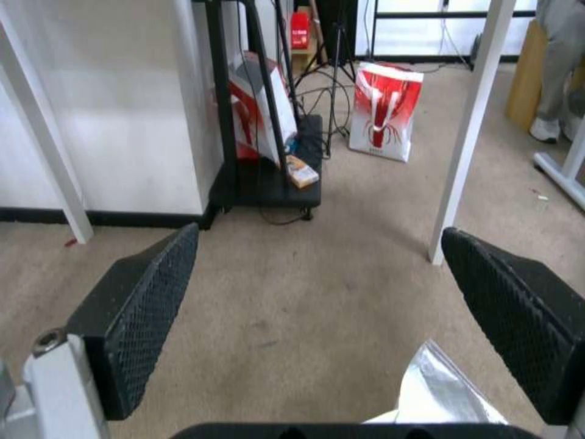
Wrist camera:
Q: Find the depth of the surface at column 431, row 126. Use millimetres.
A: Close to 1696 mm.
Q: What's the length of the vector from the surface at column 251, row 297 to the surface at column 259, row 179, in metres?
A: My estimate is 0.415 m.
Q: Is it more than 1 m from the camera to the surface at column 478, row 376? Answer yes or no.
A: no
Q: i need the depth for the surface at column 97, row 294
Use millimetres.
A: The camera is 76 mm from the surface at column 97, row 294.
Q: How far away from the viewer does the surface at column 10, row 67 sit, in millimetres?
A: 787 mm.
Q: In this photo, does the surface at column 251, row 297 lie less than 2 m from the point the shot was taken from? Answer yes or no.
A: yes
